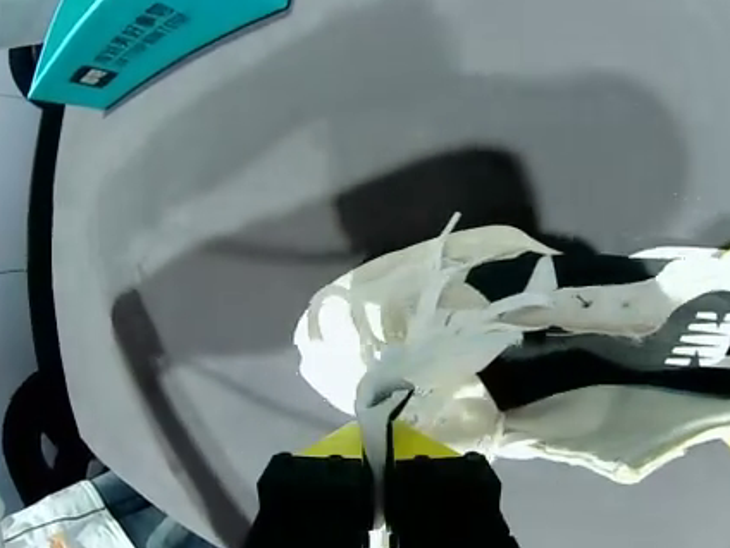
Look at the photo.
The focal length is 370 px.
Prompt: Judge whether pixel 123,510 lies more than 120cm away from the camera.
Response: No

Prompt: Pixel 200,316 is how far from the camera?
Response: ~31.8cm

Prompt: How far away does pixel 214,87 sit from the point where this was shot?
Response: ~29.8cm

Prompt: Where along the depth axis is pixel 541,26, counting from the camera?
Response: ~17.9cm

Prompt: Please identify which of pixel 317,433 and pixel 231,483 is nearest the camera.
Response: Pixel 317,433

